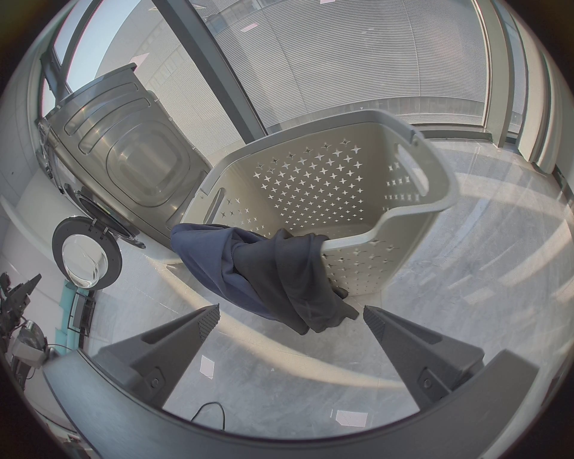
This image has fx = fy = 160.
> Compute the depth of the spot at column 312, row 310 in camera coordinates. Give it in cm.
18.6 centimeters.
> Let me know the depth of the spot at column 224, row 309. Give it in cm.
50.8 centimeters.
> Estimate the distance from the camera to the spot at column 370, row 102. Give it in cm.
60.8 centimeters.
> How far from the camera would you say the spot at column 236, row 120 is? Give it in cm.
65.4 centimeters.
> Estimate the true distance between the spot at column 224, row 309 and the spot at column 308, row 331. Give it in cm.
32.0 centimeters.
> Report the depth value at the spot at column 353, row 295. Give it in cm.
37.6 centimeters.
